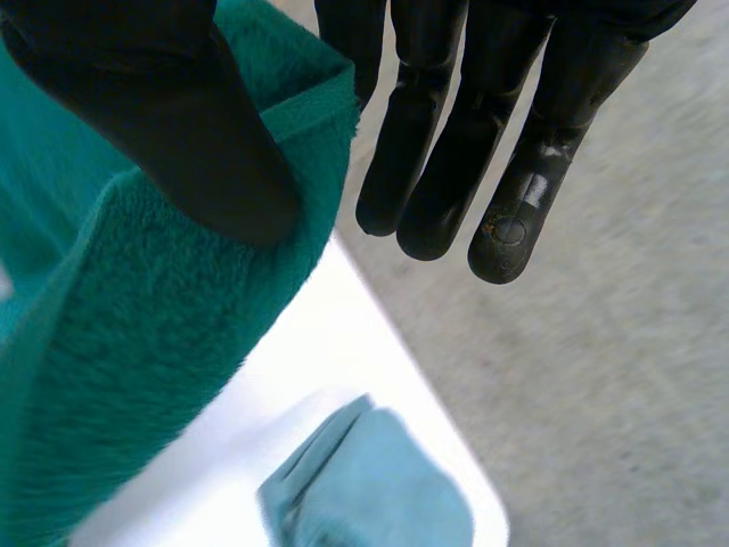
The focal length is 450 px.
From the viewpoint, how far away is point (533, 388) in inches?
27.51

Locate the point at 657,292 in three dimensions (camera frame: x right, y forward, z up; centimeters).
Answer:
(40.9, 61.3, -3.1)

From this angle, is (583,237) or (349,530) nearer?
(349,530)

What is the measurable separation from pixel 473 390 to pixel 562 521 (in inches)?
9.51

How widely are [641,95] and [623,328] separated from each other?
0.320 meters

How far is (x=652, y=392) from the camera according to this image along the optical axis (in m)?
0.629

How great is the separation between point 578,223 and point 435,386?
0.347 meters

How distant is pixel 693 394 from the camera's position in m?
0.609

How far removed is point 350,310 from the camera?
0.698 metres

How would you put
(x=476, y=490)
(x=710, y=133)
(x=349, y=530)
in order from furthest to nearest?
(x=476, y=490), (x=710, y=133), (x=349, y=530)

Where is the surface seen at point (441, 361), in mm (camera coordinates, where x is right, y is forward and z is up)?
(137, 759, -155)

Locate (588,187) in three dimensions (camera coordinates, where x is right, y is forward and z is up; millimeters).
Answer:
(323, 634, 117)

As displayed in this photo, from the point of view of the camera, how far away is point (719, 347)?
590 mm

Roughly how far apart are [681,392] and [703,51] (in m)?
0.448

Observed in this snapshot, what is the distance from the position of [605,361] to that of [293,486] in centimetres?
49.5

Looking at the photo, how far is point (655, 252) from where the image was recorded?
0.608 m

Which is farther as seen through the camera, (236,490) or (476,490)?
(476,490)

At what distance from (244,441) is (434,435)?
0.367 m

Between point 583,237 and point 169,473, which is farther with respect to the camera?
point 583,237

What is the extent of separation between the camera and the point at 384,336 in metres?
0.737

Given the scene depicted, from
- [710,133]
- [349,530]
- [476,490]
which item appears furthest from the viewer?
[476,490]

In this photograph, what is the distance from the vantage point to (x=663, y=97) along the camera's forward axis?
0.584m

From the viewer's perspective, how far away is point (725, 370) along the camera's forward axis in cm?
59.0
